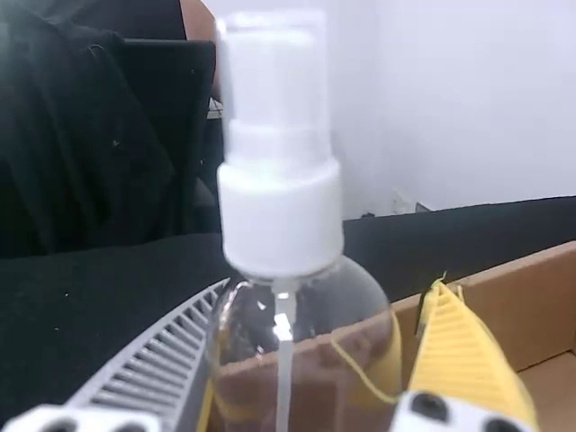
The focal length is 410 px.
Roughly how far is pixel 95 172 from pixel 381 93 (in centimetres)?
127.5

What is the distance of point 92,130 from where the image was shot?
0.498 m

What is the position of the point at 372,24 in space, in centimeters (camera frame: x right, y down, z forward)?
(33.6, -66.4, 146.5)

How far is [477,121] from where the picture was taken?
3.476 ft

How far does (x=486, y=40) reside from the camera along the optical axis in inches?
38.76

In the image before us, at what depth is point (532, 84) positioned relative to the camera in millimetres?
870

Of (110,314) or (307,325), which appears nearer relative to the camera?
(307,325)

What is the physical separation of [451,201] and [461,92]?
1.049 ft

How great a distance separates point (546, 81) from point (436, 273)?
762mm

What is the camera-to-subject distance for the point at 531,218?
1.198 feet

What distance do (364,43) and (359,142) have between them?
36.6 cm

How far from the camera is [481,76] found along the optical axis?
102.2 centimetres

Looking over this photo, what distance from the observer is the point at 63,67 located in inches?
18.33

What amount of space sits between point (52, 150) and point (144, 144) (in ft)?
0.354

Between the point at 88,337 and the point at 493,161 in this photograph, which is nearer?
the point at 88,337

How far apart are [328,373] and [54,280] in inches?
10.17

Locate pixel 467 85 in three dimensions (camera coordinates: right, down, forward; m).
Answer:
(0.497, -0.330, 1.078)

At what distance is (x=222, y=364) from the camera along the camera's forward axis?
0.322 ft

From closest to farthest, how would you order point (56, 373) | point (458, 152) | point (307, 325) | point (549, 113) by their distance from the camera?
1. point (307, 325)
2. point (56, 373)
3. point (549, 113)
4. point (458, 152)

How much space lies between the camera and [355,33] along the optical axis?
1532 mm

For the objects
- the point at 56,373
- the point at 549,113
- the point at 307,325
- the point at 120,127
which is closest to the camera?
the point at 307,325

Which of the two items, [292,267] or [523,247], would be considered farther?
[523,247]

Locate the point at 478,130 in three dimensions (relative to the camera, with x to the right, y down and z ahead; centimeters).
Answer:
(51.6, -20.9, 106.0)
